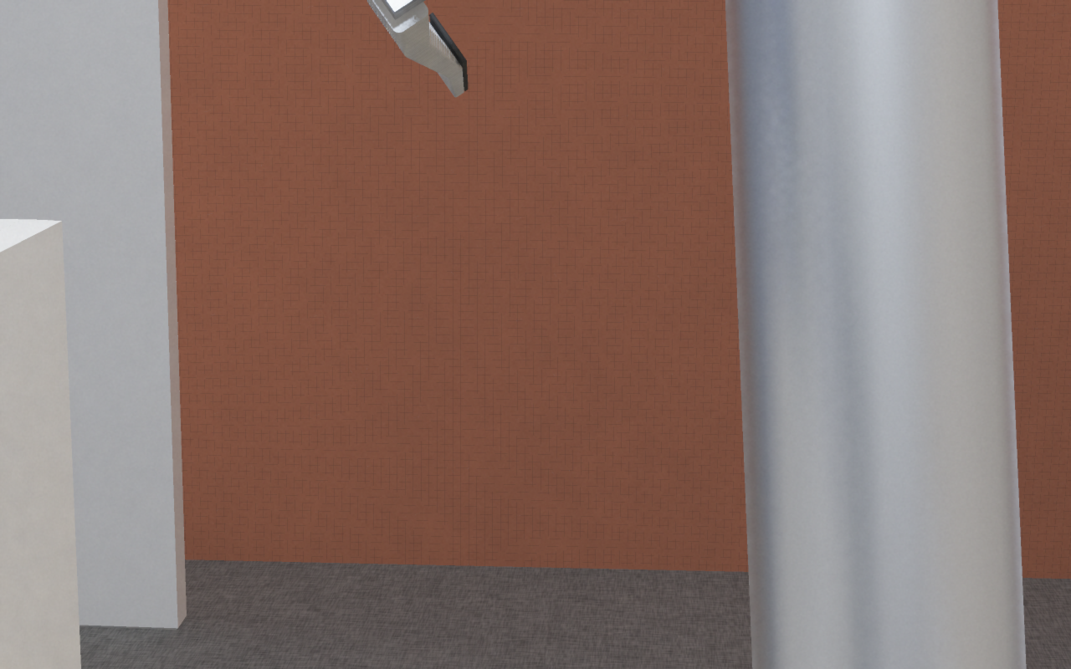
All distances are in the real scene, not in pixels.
Q: How far do you reckon the point at (94, 270) is from the point at (916, 488)? Answer in a sentence.
A: The segment joining the point at (94, 270) and the point at (916, 488) has a length of 2.52 meters.
Q: How far off is the point at (784, 397) from whoever took this picture? Answer in a sentence.
A: The camera sees the point at (784, 397) at a depth of 0.37 meters.
Q: Depth of the point at (1056, 603) from the viewer? Tell me briefly.
A: The depth of the point at (1056, 603) is 3.04 meters.
Q: From the camera, how far is the point at (733, 446)? Answer in a sentence.
A: From the viewpoint of this photo, the point at (733, 446) is 3.13 meters away.
